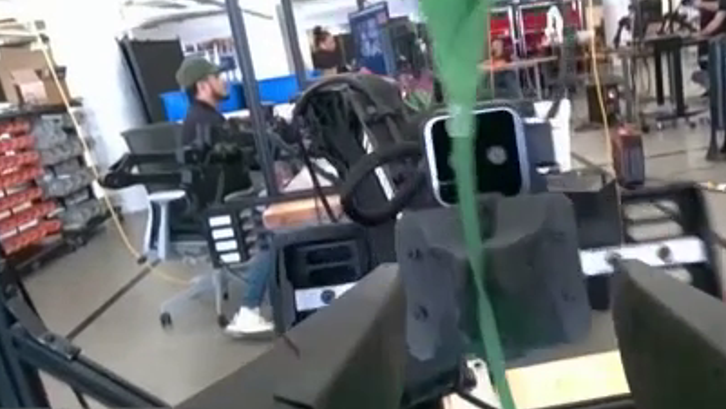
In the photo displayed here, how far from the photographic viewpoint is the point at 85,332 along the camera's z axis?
139.99 inches

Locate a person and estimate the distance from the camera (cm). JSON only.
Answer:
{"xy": [203, 125], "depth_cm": 249.5}

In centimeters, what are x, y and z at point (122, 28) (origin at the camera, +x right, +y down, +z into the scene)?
(-193.0, -144.1, 504.4)

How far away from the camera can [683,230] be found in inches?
9.21

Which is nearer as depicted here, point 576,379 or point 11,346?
point 11,346

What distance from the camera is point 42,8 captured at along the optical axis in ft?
16.249

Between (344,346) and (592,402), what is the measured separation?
0.629 m

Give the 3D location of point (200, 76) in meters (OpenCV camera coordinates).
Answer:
(-0.719, -0.577, 2.754)

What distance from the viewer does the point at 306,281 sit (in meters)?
0.280

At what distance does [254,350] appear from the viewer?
9.347ft

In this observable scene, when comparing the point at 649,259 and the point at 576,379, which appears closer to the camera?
the point at 649,259

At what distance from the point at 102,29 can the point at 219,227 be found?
144.98 inches

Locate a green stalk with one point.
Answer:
(466,87)

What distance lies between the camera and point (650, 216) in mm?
237

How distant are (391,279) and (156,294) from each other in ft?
13.334

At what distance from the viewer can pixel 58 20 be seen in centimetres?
499.1

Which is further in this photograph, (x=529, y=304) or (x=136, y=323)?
(x=136, y=323)

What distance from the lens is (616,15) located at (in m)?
4.585

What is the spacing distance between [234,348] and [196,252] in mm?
611
